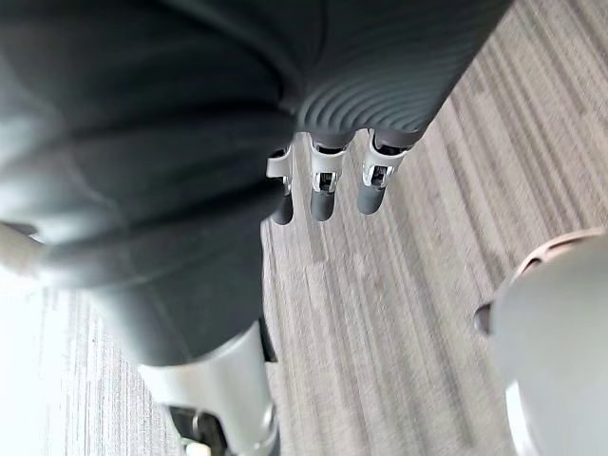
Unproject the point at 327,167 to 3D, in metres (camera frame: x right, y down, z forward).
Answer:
(0.016, -0.037, 0.149)

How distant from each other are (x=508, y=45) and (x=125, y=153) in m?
0.804

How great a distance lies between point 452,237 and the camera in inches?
22.41

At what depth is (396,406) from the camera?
56.2 centimetres

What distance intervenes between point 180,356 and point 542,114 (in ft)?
2.392

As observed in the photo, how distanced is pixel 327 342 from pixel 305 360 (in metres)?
0.069

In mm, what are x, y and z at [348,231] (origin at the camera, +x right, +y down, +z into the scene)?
(118, -19, 665)

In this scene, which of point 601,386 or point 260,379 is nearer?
point 260,379

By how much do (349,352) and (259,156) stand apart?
0.628 m

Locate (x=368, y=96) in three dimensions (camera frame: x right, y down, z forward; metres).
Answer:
(0.018, -0.036, 0.073)

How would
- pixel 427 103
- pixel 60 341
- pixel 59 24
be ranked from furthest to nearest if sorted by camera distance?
pixel 60 341
pixel 427 103
pixel 59 24

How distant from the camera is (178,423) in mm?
70

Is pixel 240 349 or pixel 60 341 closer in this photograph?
pixel 240 349

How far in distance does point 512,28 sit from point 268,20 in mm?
805

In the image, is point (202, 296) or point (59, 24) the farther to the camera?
point (202, 296)

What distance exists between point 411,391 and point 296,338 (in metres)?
0.260

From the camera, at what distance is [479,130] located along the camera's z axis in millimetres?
579

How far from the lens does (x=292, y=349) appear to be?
67.8 centimetres

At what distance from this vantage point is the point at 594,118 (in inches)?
19.75

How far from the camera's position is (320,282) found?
2.210 feet

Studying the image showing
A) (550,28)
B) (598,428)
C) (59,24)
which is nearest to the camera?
(59,24)

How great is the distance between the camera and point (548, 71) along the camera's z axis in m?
0.544

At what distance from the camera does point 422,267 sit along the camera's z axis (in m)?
0.585
